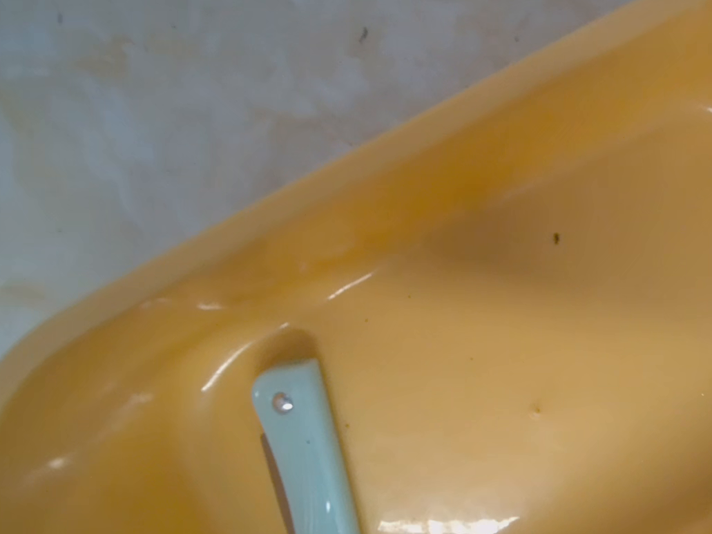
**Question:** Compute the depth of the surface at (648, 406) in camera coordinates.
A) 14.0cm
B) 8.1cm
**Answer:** A

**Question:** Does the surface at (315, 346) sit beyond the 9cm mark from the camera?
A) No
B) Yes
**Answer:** B

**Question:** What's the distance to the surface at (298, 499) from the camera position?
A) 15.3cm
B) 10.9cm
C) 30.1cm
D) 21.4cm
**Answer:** A

